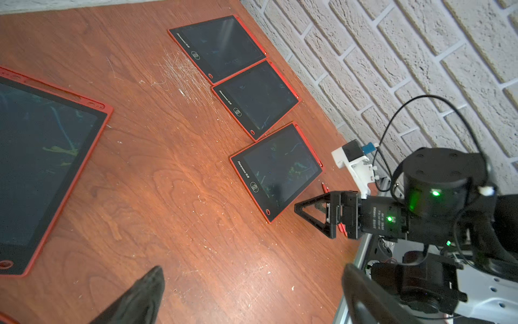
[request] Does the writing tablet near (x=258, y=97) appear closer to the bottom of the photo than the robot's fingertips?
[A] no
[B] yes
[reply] [A]
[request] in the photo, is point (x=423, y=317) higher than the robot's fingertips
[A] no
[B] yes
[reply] [A]
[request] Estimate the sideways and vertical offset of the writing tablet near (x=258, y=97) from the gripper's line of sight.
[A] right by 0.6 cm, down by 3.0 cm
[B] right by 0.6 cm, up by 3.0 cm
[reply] [B]
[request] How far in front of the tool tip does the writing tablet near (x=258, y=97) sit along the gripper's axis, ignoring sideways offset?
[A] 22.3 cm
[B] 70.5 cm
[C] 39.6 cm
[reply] [C]
